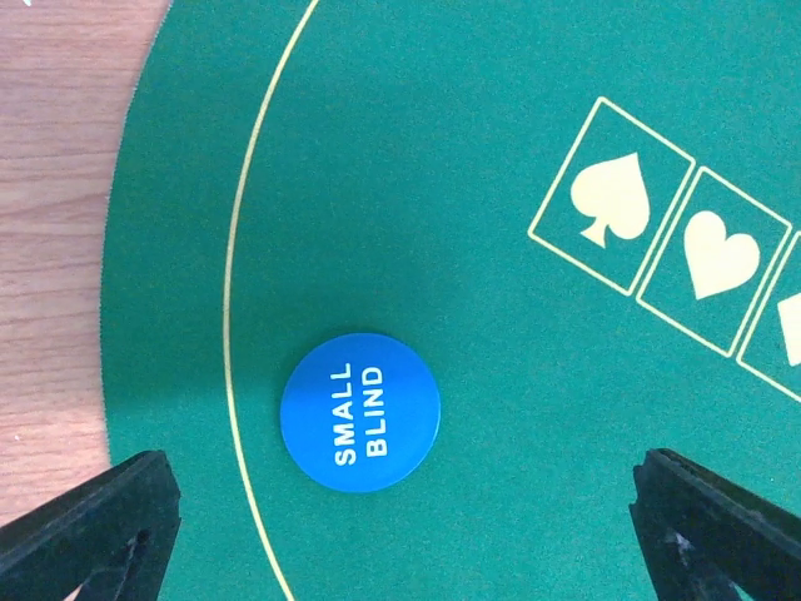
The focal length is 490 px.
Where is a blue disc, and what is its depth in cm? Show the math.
Pixel: (359, 403)
Opposite edges: (280, 412), (439, 412)
Size in the image = 439 - 280 = 159 px
True size ~ 4.8 cm
Distance from the camera = focal length * true size / size in the image = 490 * 4.8 / 159 = 14.8 cm
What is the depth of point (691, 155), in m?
0.172
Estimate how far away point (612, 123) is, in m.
0.167
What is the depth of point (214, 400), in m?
0.147
